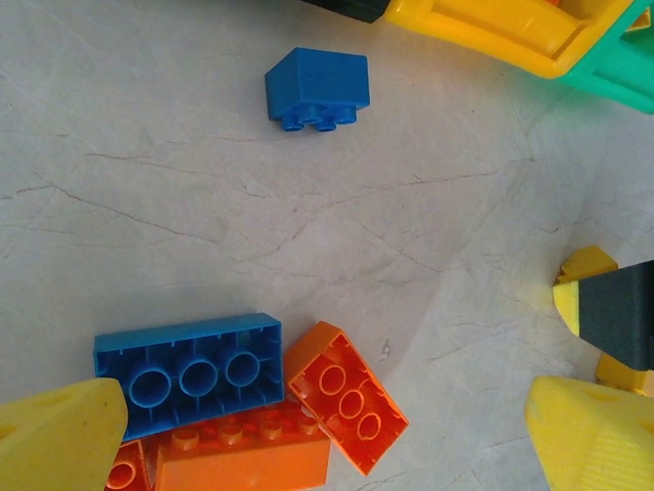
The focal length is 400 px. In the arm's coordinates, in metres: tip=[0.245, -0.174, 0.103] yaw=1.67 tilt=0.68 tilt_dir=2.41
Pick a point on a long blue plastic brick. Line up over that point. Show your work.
Long blue plastic brick: pixel (189, 360)
Where the gripper would land: (233, 339)
Offset right in the picture ≈ -0.017 m
Offset up in the picture ≈ -0.005 m
Picture right, in the arm's axes = (cos(yaw), sin(yaw)) = (cos(1.67), sin(1.67)) = (-0.099, 0.995)
Picture up, in the arm's axes = (-sin(yaw), cos(yaw)) = (-0.995, -0.099)
Move = offset right × picture right + offset up × picture up = -0.017 × (-0.099, 0.995) + (-0.005) × (-0.995, -0.099) = (0.007, -0.016) m
Target = tip + move = (0.245, -0.174) + (0.007, -0.016) = (0.252, -0.190) m
Distance to move = √(0.007² + (-0.016)²) = 0.017 m
Already lined up (within 0.02 m)? 0.017 < 0.02, so yes
